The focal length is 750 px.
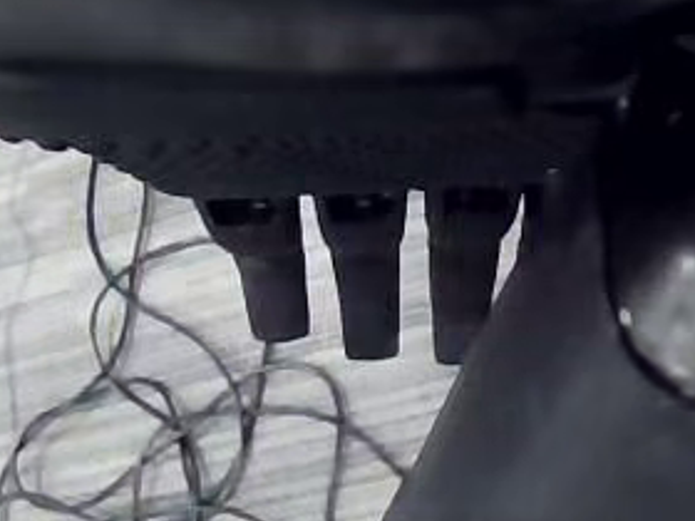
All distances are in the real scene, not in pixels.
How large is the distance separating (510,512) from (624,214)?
36mm

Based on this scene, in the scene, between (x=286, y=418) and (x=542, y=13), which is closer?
(x=542, y=13)

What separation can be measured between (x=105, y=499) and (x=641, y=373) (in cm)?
69.1

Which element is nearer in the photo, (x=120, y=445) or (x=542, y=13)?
(x=542, y=13)

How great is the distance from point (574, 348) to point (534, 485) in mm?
16

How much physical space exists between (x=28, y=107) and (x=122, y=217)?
729 millimetres

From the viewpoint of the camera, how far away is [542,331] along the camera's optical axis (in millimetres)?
72

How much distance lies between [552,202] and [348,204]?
5.9 centimetres

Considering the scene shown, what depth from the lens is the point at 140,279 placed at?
739 millimetres

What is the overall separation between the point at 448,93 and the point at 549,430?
33 mm

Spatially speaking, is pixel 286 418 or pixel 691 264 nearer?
pixel 691 264

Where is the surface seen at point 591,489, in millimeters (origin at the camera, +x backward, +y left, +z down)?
(-68, -23, 22)

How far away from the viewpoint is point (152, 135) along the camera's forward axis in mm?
75

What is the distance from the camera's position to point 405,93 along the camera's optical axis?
6.5 cm

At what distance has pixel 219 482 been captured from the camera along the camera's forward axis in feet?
2.119

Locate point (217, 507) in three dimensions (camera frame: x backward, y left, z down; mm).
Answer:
(-640, 111, 213)

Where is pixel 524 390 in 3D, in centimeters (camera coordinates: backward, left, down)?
(-7.3, -1.8, 1.3)

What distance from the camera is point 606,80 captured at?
6.1cm

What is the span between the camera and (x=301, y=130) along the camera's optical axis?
75 millimetres

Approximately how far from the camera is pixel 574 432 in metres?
0.068

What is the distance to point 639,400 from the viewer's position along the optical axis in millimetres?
63
